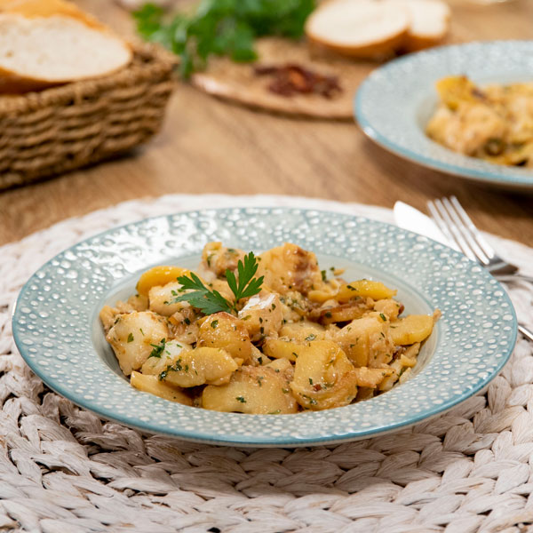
Query: How long would the parsley sprig at <215, 297> be if I held it up to a ruler?
Result: About 51 mm.
